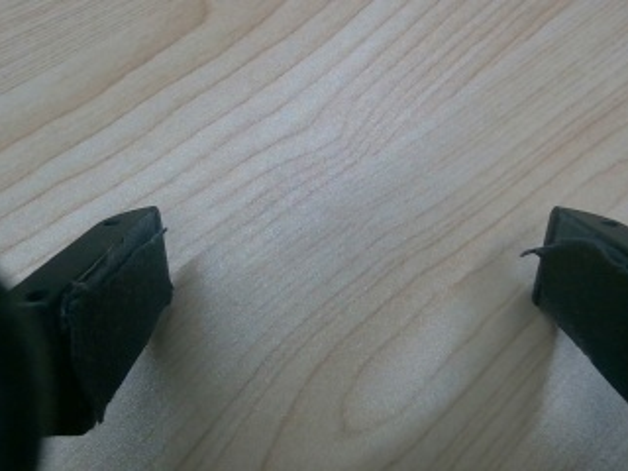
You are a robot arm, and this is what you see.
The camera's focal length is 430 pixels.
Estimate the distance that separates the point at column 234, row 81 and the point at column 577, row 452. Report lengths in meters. 0.127 m
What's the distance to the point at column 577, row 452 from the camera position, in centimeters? 8.7 cm
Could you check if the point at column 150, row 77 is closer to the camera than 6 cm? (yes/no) No
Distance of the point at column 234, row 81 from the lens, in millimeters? 128 mm
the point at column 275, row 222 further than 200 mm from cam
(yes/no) No
